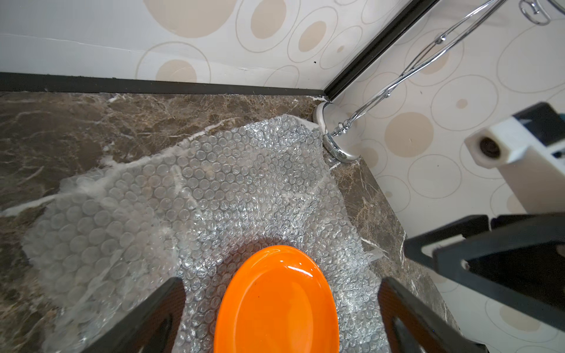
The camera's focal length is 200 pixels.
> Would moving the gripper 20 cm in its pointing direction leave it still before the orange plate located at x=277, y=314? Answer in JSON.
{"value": false}
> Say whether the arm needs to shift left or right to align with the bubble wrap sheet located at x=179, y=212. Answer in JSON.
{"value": "left"}
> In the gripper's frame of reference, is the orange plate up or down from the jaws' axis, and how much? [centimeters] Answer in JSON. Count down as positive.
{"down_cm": 13.8}
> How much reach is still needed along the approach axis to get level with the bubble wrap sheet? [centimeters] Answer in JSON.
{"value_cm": 10.3}
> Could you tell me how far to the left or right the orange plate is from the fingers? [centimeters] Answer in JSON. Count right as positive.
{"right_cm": -0.3}
